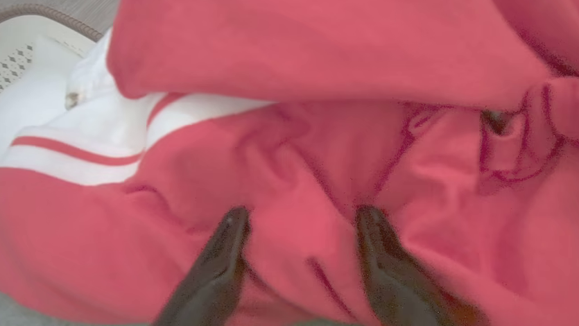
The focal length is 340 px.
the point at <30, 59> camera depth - 19 inches.
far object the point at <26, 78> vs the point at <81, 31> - The point at <26, 78>.
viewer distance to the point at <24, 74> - 19 inches.
